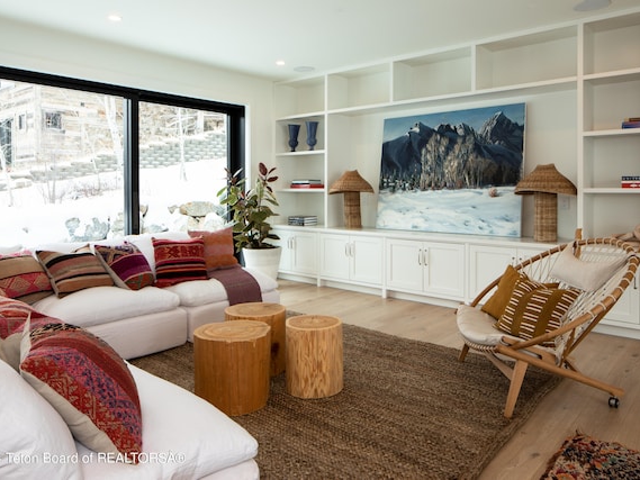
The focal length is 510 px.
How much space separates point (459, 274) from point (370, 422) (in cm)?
261

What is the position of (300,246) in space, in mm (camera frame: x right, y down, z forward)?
(-231, 81, 6199)

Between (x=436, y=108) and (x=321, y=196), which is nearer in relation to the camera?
(x=436, y=108)

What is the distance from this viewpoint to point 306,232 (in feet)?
20.1

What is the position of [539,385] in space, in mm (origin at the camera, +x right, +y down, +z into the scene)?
(1261, 834, 2946)

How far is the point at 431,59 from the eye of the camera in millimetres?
5256

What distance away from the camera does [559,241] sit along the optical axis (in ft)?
14.8

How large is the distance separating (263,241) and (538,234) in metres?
3.27

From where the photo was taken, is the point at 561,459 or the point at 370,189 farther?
the point at 370,189

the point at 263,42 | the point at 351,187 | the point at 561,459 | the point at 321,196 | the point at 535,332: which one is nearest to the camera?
the point at 561,459

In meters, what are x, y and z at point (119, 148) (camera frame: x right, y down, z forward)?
(-2.01, -0.91, 5.15)

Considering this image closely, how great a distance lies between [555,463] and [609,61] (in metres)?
3.64

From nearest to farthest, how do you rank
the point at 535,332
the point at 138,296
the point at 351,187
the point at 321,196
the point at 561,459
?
the point at 561,459 < the point at 535,332 < the point at 138,296 < the point at 351,187 < the point at 321,196

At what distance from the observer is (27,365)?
127 centimetres

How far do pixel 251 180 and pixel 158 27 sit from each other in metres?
2.30

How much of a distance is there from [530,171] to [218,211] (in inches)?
138

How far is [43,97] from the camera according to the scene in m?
4.57

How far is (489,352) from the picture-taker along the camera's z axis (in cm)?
278

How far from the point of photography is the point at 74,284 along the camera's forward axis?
3.38 m

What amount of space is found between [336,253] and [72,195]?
109 inches

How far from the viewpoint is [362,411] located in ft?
8.51

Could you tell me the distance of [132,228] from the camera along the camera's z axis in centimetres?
526
